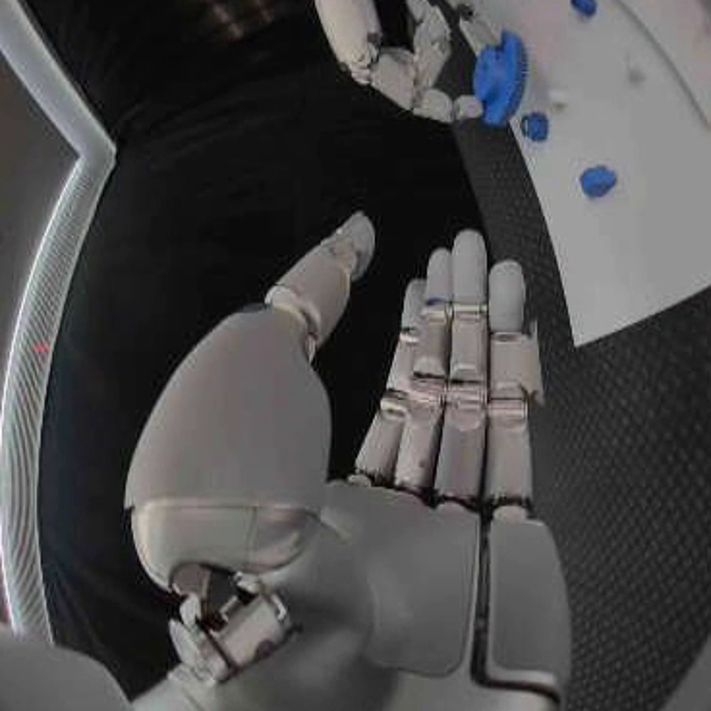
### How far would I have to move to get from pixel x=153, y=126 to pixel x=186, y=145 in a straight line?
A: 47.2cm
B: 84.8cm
A: 47.2cm

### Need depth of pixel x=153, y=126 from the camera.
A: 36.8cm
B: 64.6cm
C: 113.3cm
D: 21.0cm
C: 113.3cm

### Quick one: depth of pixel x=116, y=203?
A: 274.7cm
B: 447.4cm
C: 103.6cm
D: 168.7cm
C: 103.6cm

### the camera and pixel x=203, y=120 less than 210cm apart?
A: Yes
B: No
A: Yes

